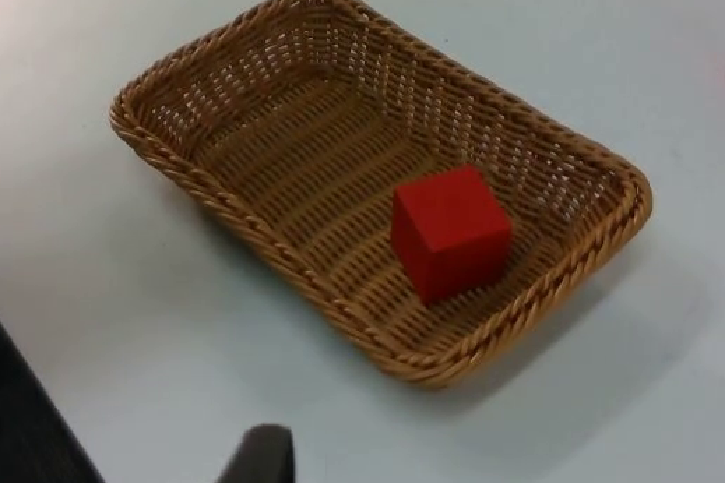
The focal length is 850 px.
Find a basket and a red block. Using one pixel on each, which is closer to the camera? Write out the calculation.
Basket: at (289, 119), depth ~ 58.4 cm
Red block: at (451, 229), depth ~ 44.8 cm
Comparison: 44.8 < 58.4
Closer to the camera: red block
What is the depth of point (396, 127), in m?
0.577
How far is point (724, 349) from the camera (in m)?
0.469
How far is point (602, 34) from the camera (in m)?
0.670
